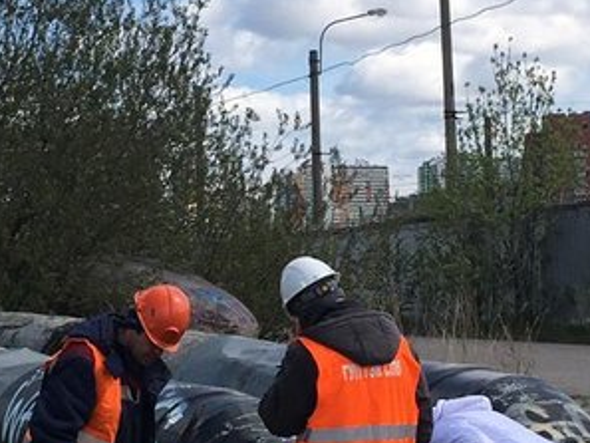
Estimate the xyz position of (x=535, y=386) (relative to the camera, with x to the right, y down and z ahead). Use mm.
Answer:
(1096, 759, 6336)

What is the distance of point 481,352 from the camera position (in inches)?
504

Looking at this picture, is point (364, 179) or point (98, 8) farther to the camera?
point (364, 179)

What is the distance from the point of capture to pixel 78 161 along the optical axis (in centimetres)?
1410

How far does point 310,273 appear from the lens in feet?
16.0

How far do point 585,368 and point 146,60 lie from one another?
7.87 meters

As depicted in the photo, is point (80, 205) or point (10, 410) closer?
point (10, 410)

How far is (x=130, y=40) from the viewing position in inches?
577

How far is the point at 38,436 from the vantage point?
15.9 ft

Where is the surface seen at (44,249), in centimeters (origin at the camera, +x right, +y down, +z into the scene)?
(-259, 28, 1397)

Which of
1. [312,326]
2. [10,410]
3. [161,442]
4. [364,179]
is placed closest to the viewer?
[312,326]

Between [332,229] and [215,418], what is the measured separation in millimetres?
9904

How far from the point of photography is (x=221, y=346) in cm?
834

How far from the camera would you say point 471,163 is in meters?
26.1

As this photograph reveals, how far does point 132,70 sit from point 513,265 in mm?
14205

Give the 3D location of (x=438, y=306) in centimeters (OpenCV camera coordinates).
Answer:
(174, 105, 1687)

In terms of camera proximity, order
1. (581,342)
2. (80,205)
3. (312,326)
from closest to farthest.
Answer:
(312,326), (80,205), (581,342)

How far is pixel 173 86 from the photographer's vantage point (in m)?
14.7

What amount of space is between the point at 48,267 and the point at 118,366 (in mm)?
9274

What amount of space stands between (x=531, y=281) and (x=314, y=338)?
908 inches

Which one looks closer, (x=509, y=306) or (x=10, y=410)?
(x=10, y=410)

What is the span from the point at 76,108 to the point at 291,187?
2.56 meters

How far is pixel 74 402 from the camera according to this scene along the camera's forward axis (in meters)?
4.82
